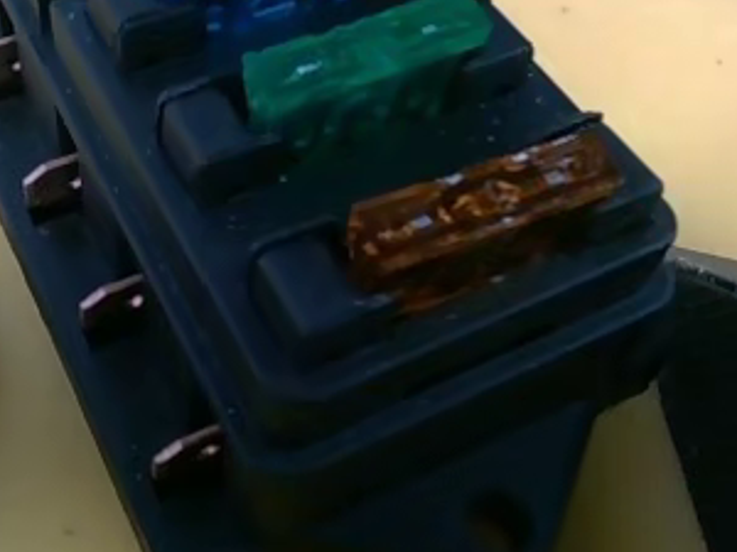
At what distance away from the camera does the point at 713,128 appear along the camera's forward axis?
12.6 cm

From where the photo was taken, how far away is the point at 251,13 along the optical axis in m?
0.088

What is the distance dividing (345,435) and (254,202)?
0.064 feet

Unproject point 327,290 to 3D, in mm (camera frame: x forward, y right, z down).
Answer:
(72, -3, 1)

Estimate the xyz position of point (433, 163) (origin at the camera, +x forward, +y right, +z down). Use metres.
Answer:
(0.082, 0.005, -0.009)

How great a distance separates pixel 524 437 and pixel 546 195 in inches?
0.89

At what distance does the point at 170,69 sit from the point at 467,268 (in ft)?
0.104

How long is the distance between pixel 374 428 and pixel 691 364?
0.033 m

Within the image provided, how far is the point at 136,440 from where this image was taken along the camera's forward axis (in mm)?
81

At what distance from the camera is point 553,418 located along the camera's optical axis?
0.292 ft

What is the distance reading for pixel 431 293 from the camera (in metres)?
0.075

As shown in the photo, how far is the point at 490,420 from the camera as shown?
8.3cm

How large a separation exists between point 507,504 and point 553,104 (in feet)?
0.114

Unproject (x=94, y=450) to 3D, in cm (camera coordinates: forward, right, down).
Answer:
(9.4, -2.7, 1.7)

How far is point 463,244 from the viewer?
74 mm

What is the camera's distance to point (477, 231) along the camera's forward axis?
7.4 cm

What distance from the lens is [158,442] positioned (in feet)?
0.267
